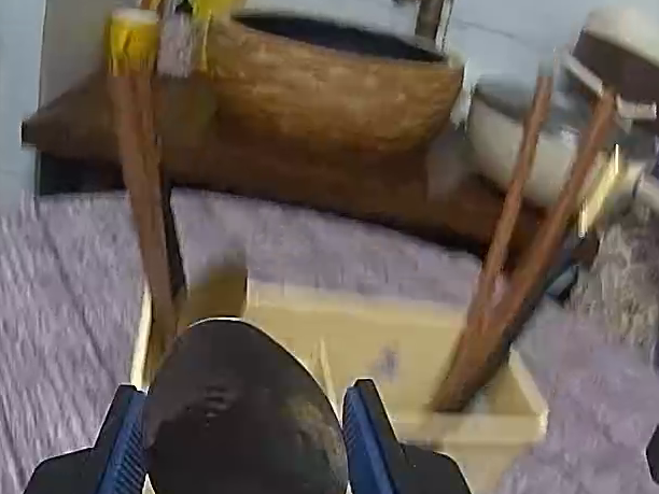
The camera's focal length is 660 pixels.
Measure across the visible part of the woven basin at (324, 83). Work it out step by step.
Actual size ~ 34.1 cm
Edge pixels: (207, 60), (450, 108)
Size in the image = sqrt((450 - 207)**2 + (108 - 60)**2) = 248 px
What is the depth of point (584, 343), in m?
0.546
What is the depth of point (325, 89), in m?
0.795
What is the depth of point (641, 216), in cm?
78.7
